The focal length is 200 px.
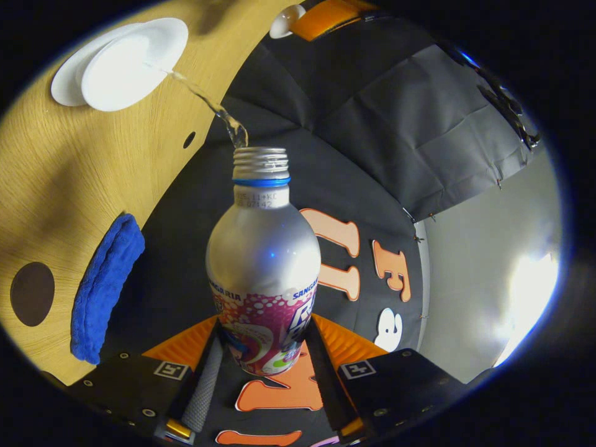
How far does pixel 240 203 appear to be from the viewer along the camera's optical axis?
83 millimetres

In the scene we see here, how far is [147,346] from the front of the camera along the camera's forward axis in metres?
0.27

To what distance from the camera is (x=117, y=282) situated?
0.832 ft

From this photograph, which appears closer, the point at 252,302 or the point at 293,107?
the point at 252,302

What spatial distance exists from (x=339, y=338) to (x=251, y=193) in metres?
0.10

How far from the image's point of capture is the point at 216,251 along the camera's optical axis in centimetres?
8.1

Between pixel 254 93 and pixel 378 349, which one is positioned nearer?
pixel 378 349

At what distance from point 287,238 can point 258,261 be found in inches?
0.61

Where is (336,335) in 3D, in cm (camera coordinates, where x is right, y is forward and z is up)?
(2.6, 10.1, -7.4)

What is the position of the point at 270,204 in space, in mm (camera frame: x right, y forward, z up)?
(-11, 83, 9)

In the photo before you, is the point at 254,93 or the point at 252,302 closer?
the point at 252,302

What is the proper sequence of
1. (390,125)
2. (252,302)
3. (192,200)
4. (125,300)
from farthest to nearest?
(390,125) → (192,200) → (125,300) → (252,302)

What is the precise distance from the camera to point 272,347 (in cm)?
9.2

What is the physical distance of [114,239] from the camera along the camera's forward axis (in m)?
0.25

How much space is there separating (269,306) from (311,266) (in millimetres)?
28

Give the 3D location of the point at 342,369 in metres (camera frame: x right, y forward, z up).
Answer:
(0.023, 0.064, -0.070)

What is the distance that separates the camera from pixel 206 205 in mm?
485

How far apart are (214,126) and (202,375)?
677 mm

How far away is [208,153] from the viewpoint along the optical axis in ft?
1.69

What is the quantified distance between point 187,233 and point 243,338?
17.17 inches

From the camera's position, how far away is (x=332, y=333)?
104 millimetres

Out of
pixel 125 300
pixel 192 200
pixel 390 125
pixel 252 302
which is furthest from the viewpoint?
pixel 390 125
